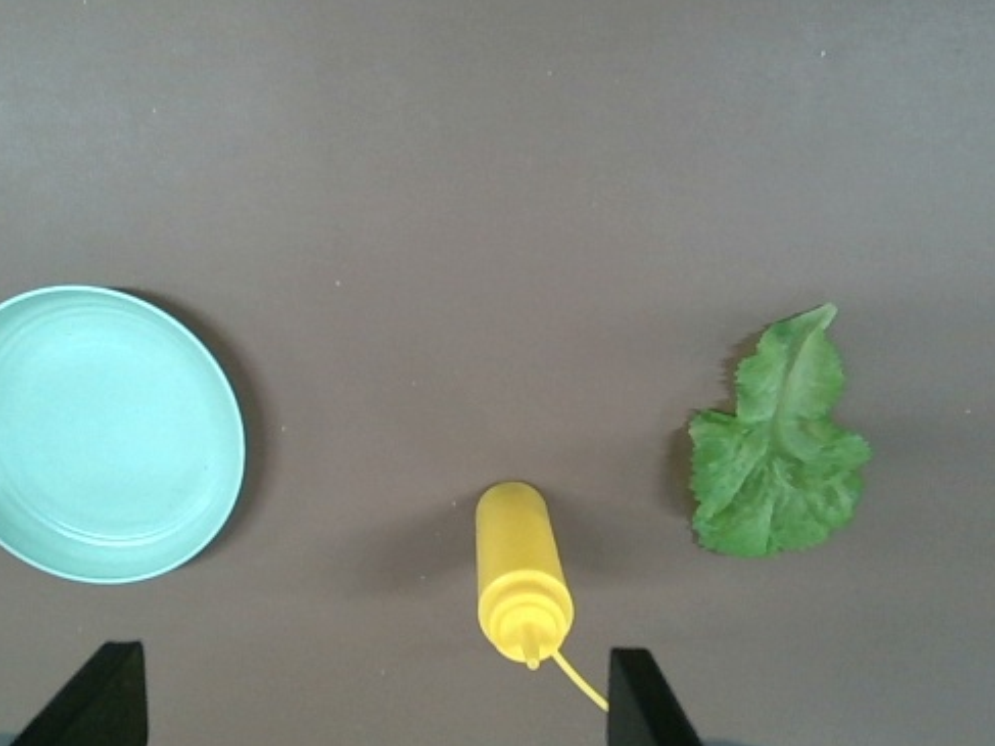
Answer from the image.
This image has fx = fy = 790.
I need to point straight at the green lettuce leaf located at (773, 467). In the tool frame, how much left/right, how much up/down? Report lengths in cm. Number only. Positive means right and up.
[23.2, -3.8]
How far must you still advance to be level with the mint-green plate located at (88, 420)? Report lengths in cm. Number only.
35.8
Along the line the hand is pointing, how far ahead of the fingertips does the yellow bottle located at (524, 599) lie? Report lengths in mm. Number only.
207
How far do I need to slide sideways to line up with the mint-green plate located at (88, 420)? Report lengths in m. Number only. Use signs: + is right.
-0.214
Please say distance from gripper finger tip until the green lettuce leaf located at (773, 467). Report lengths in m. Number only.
0.413
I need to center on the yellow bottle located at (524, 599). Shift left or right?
right
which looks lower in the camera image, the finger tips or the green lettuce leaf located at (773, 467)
the finger tips
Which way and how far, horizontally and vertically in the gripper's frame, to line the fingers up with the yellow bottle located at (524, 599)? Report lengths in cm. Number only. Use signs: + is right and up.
[5.5, -7.1]
